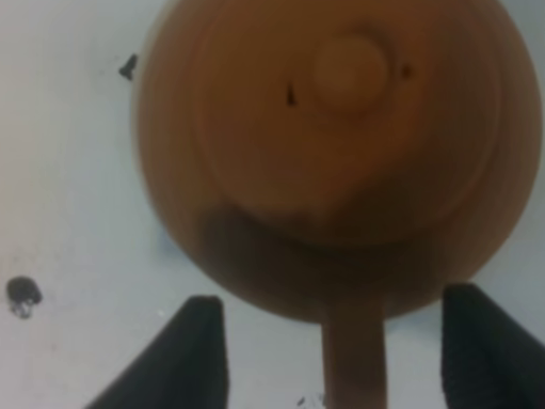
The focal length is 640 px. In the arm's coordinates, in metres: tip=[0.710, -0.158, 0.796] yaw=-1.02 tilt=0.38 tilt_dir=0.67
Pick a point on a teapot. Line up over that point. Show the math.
Teapot: pixel (339, 110)
Going straight down, the gripper lands at: (325, 270)
Gap right in the image ≈ 0.005 m
Gap up in the image ≈ 0.042 m
Image right, in the arm's axes = (cos(yaw), sin(yaw)) = (cos(-1.02), sin(-1.02)) = (0.523, -0.852)
Image up, in the arm's axes = (-sin(yaw), cos(yaw)) = (0.852, 0.523)
Move = gap right × image right + gap up × image up = 0.005 × (0.523, -0.852) + 0.042 × (0.852, 0.523) = (0.038, 0.018) m
Target = tip + move = (0.710, -0.158) + (0.038, 0.018) = (0.748, -0.140) m
Length of the move = √(0.038² + 0.018²) = 0.042 m
Lined up already (within 0.02 m)? 0.042 ≥ 0.02, so no
